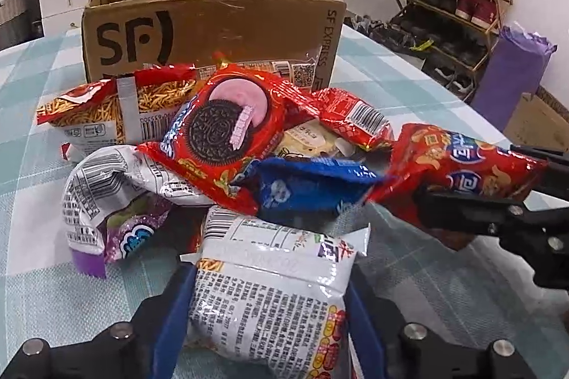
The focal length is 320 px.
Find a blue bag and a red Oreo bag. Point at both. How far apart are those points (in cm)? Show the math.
Blue bag: pixel (309, 184), depth ~ 14.6 cm
Red Oreo bag: pixel (227, 128), depth ~ 14.2 cm
Difference in the image plane ~ 4.6 cm
Depth difference = 14.6 - 14.2 = 0.4 cm
Straight-line distance = sqrt(difference in the image plane**2 + depth difference**2) = sqrt(4.6**2 + 0.4**2) = 4.6 cm
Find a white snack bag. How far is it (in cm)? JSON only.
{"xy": [273, 302], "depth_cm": 10.1}
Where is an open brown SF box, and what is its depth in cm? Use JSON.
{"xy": [206, 25], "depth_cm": 19.4}
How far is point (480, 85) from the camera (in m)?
1.244
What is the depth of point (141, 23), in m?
0.173
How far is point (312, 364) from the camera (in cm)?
9.4
